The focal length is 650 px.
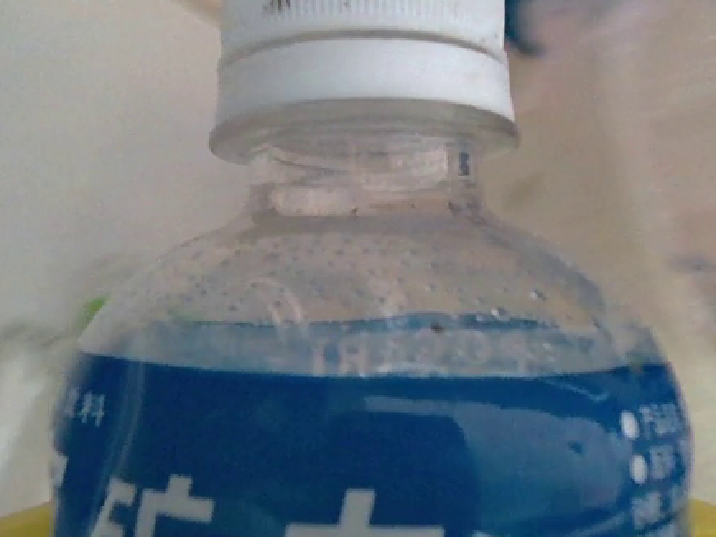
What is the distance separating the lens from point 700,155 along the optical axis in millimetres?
385

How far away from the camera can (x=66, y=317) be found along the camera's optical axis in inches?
14.20

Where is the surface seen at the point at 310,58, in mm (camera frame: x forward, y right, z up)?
(70, -5, 23)

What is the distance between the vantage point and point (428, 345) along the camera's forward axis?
55mm

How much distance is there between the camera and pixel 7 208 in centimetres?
38.0

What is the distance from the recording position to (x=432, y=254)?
0.066m

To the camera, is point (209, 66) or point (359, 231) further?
point (209, 66)

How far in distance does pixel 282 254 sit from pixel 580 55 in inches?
7.88

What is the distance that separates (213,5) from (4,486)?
39.5 cm

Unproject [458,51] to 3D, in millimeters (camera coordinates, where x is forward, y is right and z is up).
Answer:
(71, 11, 24)

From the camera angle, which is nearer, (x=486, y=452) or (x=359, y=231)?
(x=486, y=452)

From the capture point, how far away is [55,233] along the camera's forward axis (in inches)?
15.39

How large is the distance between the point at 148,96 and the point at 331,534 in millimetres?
467

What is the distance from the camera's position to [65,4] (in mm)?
454

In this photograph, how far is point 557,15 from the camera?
25.1cm

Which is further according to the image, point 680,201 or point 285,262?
point 680,201

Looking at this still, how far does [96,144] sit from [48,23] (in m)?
0.095

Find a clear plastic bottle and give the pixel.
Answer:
(377, 499)
